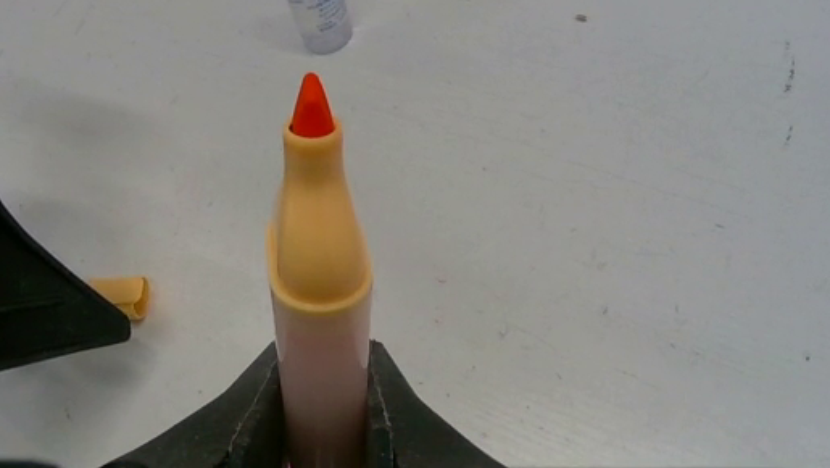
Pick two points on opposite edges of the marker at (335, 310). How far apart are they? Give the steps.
Physical size ≈ 1.4 cm
Edge pixels: (275, 317), (369, 307)
Size in pixels = √((369 − 275)² + (317 − 307)²) = 95 px
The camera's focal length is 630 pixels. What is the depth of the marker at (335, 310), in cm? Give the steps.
Depth = focal length × physical size ÷ size in pixels = 630 × 1.4 ÷ 95 = 9.3 cm
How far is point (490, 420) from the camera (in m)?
0.28
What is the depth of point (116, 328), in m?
0.30
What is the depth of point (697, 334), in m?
0.28
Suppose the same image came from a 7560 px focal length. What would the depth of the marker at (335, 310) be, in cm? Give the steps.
Depth = focal length × physical size ÷ size in pixels = 7560 × 1.4 ÷ 95 = 111.4 cm
